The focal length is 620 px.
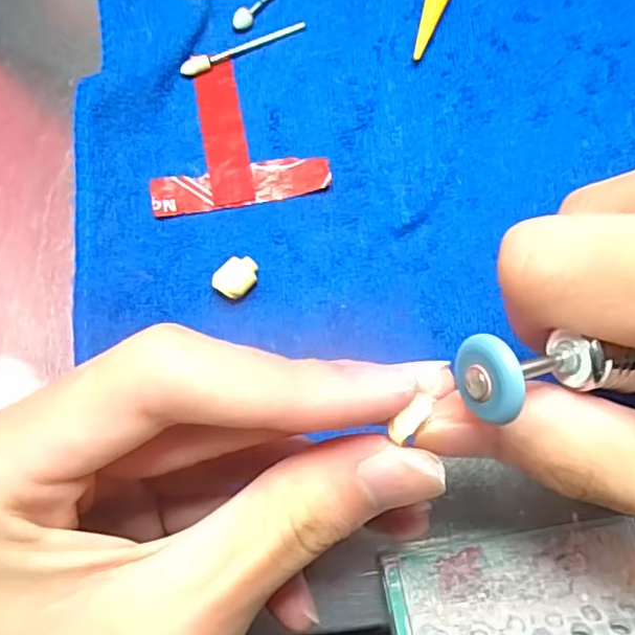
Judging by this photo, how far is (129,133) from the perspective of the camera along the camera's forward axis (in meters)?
0.21

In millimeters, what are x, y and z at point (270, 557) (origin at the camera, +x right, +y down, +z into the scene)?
(-9, 45, 116)

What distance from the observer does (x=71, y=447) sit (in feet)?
0.35

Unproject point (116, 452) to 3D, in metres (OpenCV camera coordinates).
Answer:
(-0.036, 0.024, 0.110)

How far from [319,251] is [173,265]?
0.05 metres

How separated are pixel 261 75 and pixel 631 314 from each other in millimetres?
162

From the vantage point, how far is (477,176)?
20.4cm

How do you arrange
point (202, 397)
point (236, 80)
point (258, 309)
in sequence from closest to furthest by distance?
point (202, 397)
point (258, 309)
point (236, 80)

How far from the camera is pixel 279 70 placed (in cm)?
21.7

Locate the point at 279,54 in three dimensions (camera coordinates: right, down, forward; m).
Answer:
(-0.013, -0.093, 0.219)

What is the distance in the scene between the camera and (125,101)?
8.16 inches

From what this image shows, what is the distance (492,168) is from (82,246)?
136 mm

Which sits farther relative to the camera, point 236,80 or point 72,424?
point 236,80

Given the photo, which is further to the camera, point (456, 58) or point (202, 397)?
point (456, 58)

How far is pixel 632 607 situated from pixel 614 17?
192mm

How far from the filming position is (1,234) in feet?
0.67

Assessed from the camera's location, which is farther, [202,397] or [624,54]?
[624,54]

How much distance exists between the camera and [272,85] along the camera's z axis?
0.707ft

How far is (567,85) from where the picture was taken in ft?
0.70

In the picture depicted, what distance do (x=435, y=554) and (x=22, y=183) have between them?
0.577ft

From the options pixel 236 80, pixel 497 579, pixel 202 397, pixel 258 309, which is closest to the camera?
pixel 202 397

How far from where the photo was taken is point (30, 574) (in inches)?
4.40

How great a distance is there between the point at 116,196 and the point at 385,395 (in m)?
0.14
